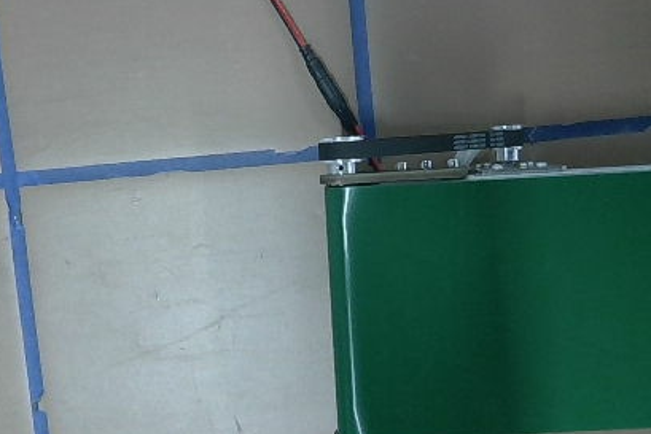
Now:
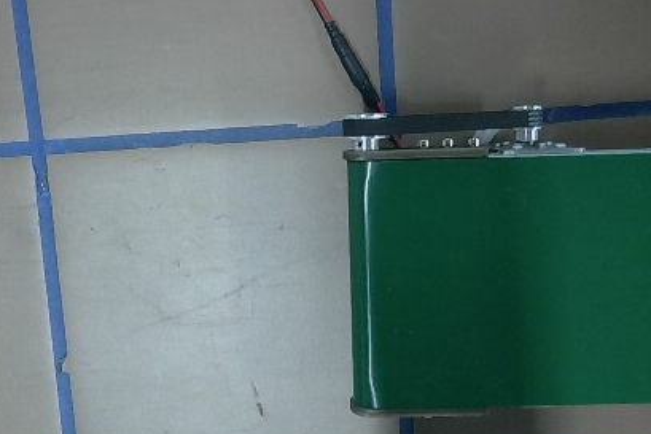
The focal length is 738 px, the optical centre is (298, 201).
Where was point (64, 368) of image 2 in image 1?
[40, 406]
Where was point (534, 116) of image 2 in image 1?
[513, 136]
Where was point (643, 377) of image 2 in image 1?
[636, 401]
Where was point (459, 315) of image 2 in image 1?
[443, 342]
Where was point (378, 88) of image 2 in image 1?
[355, 111]
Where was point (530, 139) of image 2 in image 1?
[511, 159]
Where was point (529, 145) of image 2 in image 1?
[509, 165]
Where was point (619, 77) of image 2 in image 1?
[600, 94]
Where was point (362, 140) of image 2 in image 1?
[338, 164]
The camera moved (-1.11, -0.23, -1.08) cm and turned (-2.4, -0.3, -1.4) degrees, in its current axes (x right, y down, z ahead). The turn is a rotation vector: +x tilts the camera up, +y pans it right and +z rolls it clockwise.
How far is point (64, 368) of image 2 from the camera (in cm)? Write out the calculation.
In image 1: (40, 406)
Lens distortion: small
With the camera's turn undone = (40, 406) rotated by (2.4, 0.3, 1.4) degrees = (43, 367)
Disparity in x = 43 − 64 = -21 px
Pixels from centre = 43 − 298 = -255 px
Depth = (focal length × move right − pixels from centre × move ahead) / disparity = (738 × (-1.11) − (-255) × (-1.08)) / (-21) = (-819.18 − 275.4) / (-21) = -1094.58 / (-21) = 52.1 cm
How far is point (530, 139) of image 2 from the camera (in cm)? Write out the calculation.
In image 1: (511, 159)
Lens distortion: small
With the camera's turn undone = (511, 159) rotated by (2.4, 0.3, 1.4) degrees = (517, 133)
Disparity in x = 517 − 530 = -13 px
Pixels from centre = 517 − 298 = 219 px
Depth = (focal length × move right − pixels from centre × move ahead) / disparity = (738 × (-1.11) − 219 × (-1.08)) / (-13) = (-819.18 − (-236.52)) / (-13) = -582.66 / (-13) = 44.8 cm
